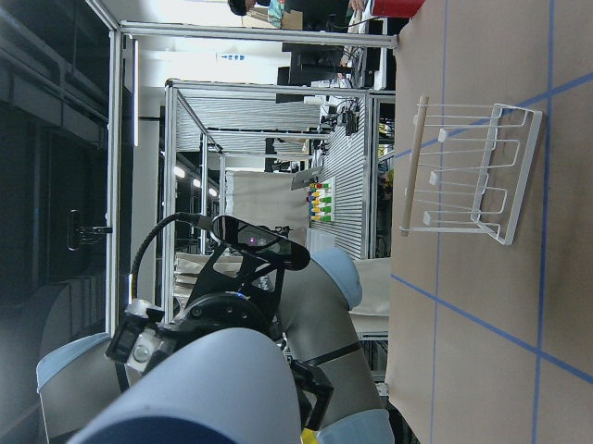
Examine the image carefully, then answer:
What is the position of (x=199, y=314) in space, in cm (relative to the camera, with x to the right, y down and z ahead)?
(-7.3, 7.1, 32.1)

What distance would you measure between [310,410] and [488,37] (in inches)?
32.69

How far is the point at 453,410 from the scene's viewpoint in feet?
3.17

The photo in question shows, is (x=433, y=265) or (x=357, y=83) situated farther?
(x=357, y=83)

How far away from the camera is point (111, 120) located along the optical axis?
1.35m

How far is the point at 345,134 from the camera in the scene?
248.5 centimetres

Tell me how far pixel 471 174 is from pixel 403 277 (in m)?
0.52

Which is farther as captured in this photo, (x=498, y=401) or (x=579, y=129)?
(x=498, y=401)

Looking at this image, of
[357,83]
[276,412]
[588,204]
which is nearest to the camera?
[276,412]

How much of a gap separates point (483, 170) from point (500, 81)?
16.7 cm

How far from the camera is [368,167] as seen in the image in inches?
79.96

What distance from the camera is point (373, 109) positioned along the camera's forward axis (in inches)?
79.19

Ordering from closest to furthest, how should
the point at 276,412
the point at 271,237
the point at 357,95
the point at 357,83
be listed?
the point at 276,412 → the point at 271,237 → the point at 357,95 → the point at 357,83

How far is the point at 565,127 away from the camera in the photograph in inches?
23.96

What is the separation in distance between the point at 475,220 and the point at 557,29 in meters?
0.37

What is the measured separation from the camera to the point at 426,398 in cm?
112.5

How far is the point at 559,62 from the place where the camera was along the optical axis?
2.046ft

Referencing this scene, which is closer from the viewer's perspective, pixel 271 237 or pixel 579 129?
pixel 271 237

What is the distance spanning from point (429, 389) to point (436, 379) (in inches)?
2.61

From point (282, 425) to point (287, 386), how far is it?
0.02 metres

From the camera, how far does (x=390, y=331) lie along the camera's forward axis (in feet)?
4.79

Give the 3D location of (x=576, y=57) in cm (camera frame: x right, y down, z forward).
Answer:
(38.7, -22.5, 58.7)

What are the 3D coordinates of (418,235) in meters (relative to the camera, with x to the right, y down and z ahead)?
(0.342, 0.042, 1.204)
